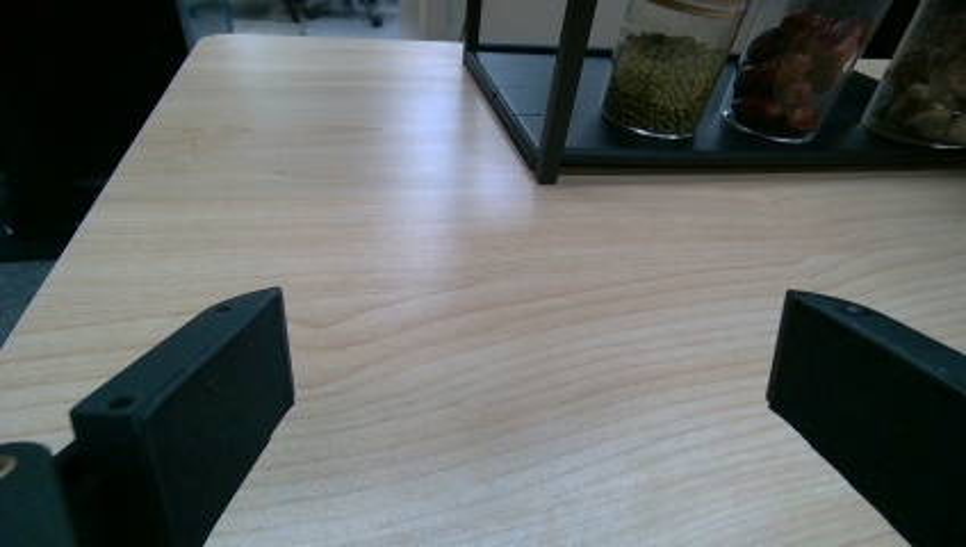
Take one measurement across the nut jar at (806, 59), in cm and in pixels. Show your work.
True span ≈ 6.5 cm
Edges: (753, 30), (844, 81)
Apparent span = √((844 − 753)² + (81 − 30)²) = 104 px
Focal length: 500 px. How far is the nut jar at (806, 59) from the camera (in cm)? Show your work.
Distance from the camera = focal length × true span / apparent span = 500 × 6.5 / 104 = 31.2 cm
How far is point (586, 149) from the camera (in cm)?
26.8
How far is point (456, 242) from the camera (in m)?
0.213
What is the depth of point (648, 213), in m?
0.250
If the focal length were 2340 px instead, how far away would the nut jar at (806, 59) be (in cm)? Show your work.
Distance from the camera = focal length × true span / apparent span = 2340 × 6.5 / 104 = 146.2 cm
